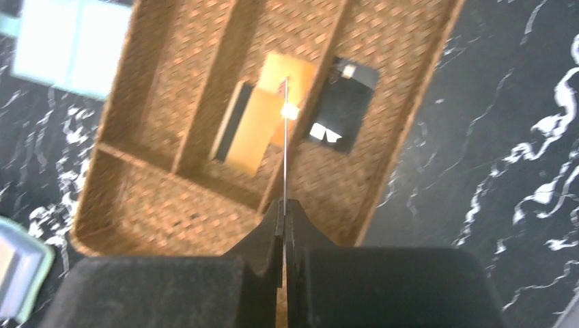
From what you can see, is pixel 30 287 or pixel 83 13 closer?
pixel 83 13

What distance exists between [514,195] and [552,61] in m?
0.122

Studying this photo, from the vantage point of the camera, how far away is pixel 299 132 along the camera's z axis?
0.271 metres

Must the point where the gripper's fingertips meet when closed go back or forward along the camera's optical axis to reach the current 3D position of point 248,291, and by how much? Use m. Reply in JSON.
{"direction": "back", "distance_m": 0.110}

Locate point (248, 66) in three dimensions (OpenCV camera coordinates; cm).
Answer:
(-4.2, -10.2, 29.9)

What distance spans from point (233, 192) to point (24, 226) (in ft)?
0.950

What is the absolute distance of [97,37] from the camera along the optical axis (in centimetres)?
31.9

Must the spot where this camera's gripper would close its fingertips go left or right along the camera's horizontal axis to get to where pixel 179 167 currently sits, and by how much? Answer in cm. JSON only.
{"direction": "left", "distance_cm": 9.5}

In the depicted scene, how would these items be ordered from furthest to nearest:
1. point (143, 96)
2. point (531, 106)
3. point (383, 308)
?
point (143, 96), point (531, 106), point (383, 308)

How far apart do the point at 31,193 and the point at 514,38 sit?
1.788 ft

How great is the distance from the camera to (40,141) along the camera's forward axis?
13.72 inches

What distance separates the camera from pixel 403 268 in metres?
0.032

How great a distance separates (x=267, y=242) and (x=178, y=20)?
29.9cm

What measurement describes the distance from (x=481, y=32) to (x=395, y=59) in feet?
0.258

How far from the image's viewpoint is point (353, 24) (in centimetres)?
28.1

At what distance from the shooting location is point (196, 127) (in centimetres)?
26.3

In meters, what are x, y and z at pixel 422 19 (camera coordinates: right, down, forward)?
(0.122, -0.136, 0.270)

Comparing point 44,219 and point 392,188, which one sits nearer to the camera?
point 392,188

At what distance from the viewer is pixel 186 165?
0.273 meters

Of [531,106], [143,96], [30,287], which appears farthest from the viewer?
[30,287]

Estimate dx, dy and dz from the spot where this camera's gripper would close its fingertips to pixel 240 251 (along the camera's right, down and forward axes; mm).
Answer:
(-12, 5, -66)

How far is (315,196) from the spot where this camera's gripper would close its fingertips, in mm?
153

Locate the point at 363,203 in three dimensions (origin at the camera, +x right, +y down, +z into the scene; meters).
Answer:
(0.072, 0.036, 0.289)

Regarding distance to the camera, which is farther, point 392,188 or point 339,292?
point 392,188

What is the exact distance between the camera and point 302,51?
0.290m

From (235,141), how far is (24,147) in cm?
26.8

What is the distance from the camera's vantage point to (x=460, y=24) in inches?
10.57
